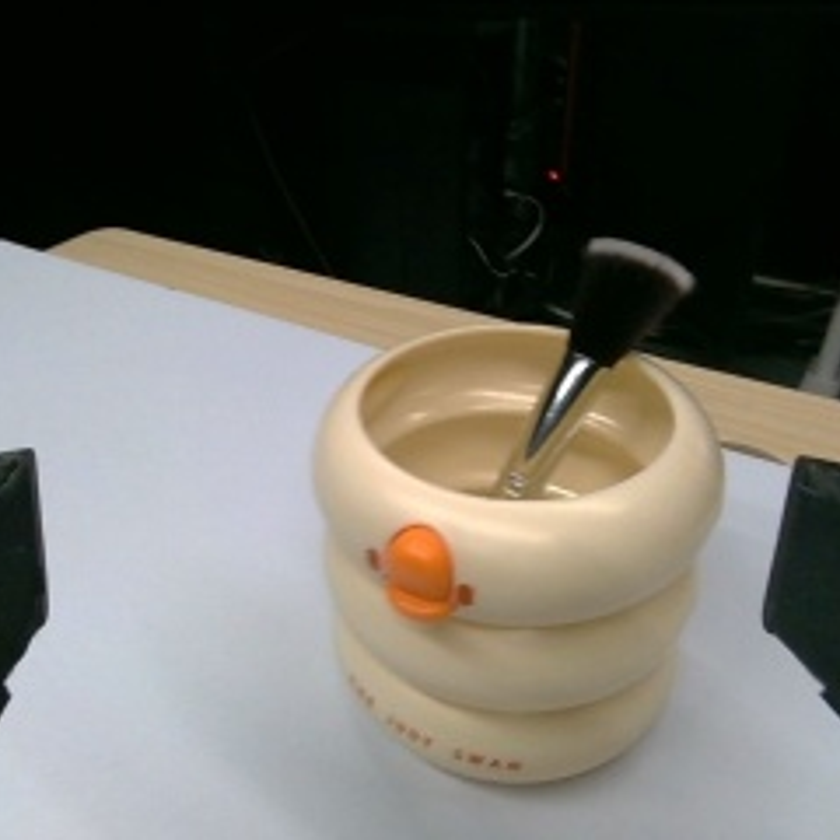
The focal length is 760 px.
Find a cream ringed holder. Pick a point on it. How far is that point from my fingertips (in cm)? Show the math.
Where the fingertips would meet: at (387, 478), depth ≈ 11.2 cm
Cream ringed holder: at (516, 540), depth ≈ 15.6 cm
Forward = object depth - fingertip depth = 15.6 - 11.2 = 4.4 cm
Right of the fingertips ≈ 3.0 cm
Down from the fingertips ≈ 1.6 cm
Straight-line distance = √(forward² + right² + down²) = √(4.4² + 3.0² + 1.6²) = 5.6 cm
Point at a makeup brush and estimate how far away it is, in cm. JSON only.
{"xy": [600, 358], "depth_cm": 19.8}
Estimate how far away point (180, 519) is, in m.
0.31
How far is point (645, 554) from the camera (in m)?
0.16
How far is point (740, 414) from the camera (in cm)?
37.6
